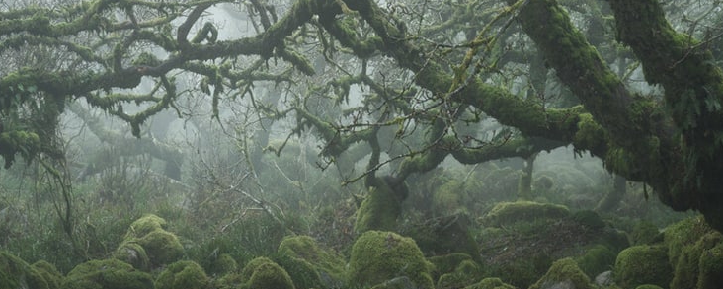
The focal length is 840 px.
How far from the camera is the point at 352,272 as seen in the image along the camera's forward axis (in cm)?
1068

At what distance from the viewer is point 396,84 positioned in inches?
620

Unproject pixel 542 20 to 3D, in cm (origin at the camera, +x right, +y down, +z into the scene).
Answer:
(179, -124, 849)

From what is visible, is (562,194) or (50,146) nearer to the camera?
(50,146)

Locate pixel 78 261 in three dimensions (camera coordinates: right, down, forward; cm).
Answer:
(-436, 181, 1264)

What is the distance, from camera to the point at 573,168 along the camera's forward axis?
27471mm

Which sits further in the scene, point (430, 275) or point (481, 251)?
point (481, 251)

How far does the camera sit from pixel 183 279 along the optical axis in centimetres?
1015

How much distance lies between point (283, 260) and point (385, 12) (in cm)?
363

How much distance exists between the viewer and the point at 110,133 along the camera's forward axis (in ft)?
84.9

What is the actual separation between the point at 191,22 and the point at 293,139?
1482cm

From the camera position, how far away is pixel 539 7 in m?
8.55

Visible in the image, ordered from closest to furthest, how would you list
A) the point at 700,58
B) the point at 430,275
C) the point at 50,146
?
the point at 700,58, the point at 430,275, the point at 50,146

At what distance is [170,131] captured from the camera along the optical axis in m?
43.5

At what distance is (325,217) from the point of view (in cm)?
1635

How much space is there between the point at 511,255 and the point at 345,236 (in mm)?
3539

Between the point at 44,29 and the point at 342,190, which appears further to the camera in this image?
the point at 342,190

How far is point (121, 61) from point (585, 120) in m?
6.82

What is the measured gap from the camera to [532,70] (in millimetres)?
14990

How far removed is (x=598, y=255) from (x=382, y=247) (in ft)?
9.82

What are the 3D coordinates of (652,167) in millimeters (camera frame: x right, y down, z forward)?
(2800, 222, 8283)

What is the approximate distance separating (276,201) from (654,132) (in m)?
11.7

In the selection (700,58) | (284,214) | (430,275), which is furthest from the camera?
(284,214)
